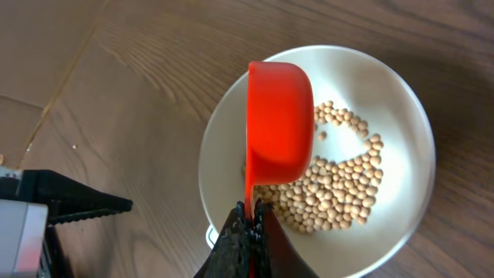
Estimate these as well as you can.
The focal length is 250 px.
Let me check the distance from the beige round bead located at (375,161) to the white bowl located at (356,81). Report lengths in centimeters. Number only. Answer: 6.5
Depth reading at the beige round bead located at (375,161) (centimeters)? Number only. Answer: 19.8
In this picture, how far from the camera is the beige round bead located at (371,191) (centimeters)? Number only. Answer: 19.3
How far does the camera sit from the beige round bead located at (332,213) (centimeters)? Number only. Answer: 20.0
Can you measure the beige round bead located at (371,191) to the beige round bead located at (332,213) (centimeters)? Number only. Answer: 3.5
